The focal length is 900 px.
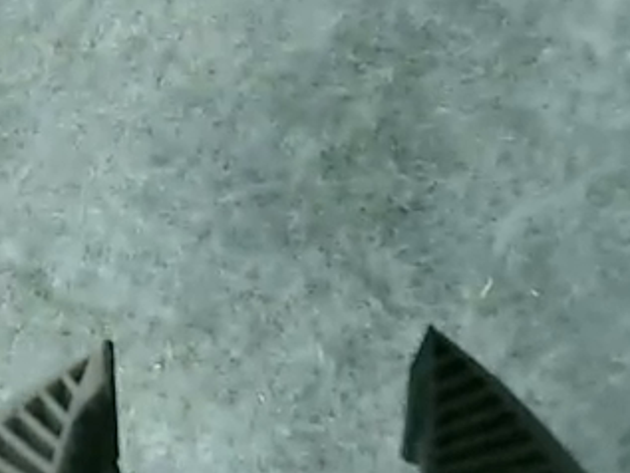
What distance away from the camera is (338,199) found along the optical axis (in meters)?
0.214

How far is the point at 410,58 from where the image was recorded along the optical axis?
21.3cm

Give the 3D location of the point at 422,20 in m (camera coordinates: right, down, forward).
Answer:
(0.025, -0.051, 0.213)

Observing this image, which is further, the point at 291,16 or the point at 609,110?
the point at 291,16

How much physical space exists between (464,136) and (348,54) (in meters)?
0.034

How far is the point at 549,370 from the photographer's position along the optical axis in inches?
7.75

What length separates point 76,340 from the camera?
229 millimetres

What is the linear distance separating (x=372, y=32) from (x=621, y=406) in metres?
0.099

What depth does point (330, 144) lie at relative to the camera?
21.6 centimetres

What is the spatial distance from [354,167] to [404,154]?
1.2 centimetres

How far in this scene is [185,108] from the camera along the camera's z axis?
0.228 metres

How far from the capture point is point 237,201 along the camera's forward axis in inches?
8.70

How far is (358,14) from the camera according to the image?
0.218 metres

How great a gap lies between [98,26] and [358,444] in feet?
0.423

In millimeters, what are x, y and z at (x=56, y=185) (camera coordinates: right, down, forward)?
(-70, -14, 236)

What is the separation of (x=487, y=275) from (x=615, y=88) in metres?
0.048

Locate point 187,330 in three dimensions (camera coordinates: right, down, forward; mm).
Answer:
(-31, 23, 221)

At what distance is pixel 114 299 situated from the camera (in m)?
0.227

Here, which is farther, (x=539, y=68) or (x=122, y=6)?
(x=122, y=6)

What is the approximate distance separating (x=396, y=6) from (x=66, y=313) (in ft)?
0.373
